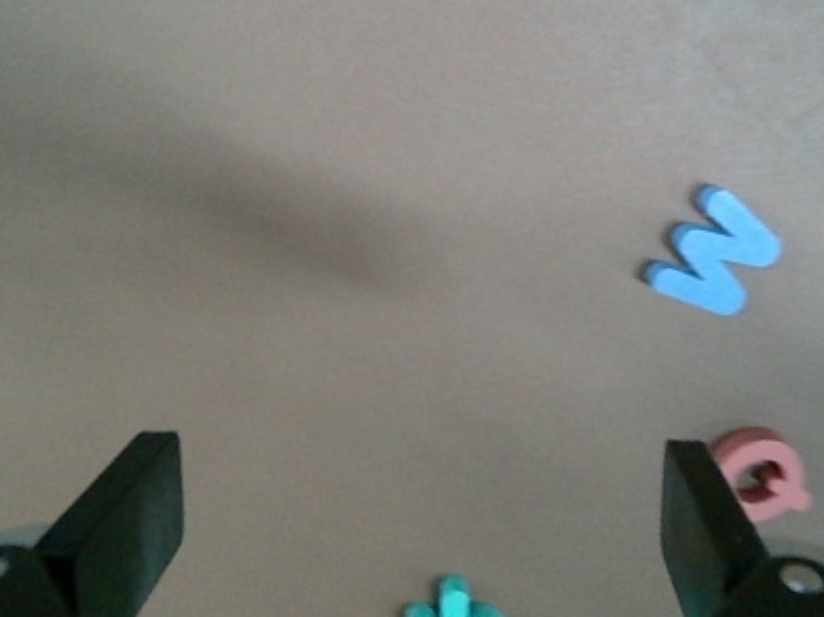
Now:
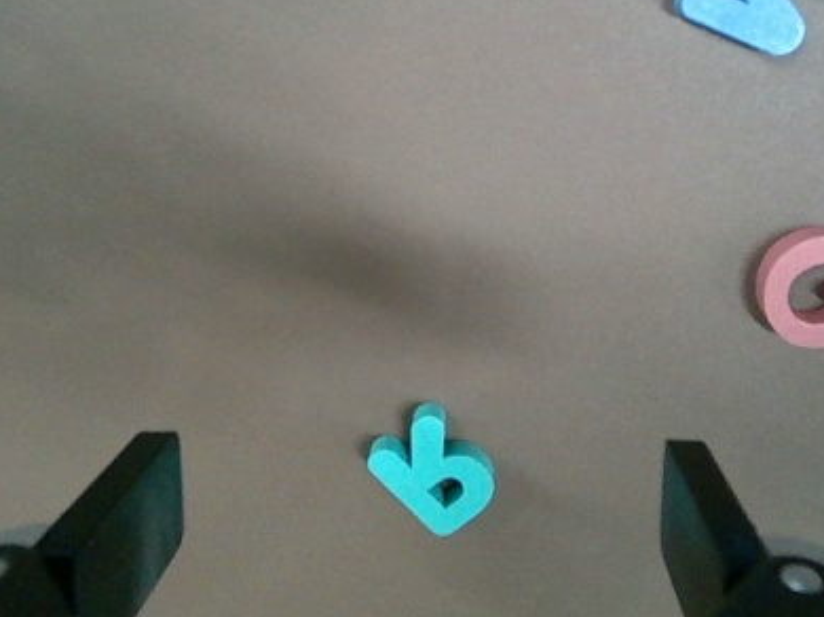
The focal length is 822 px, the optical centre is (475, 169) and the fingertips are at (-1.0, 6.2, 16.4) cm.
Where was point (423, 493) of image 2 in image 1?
out of view
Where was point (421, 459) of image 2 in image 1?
out of view
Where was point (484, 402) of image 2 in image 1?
[496, 569]
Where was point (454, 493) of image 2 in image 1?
out of view
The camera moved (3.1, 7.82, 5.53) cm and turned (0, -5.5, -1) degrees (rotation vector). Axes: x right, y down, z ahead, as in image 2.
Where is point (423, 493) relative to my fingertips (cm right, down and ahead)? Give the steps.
In image 1: out of view, so can't triangulate
Depth by eye: about 23.2 cm
Right of the camera = (x - centre x) * depth / focal length = (423 - 475) * 23.2 / 822 = -1.5 cm
Down from the camera = (y - centre y) * depth / focal length = (493 - 169) * 23.2 / 822 = 9.1 cm
From the fingertips = (right, down, depth) - fingertips = (-1.5, 9.1, 23.2) - (-1.0, 6.2, 16.4) = (-0.5, 2.9, 6.8) cm
Is that point where the fingertips would close? no
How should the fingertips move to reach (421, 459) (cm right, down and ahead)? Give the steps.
In image 1: out of view, so can't triangulate
Depth by eye: about 23.0 cm
Right of the camera = (x - centre x) * depth / focal length = (421 - 475) * 23.0 / 822 = -1.5 cm
Down from the camera = (y - centre y) * depth / focal length = (459 - 169) * 23.0 / 822 = 8.1 cm
From the fingertips = (right, down, depth) - fingertips = (-1.5, 8.1, 23.0) - (-1.0, 6.2, 16.4) = (-0.5, 1.9, 6.6) cm
Is that point where the fingertips would close? no
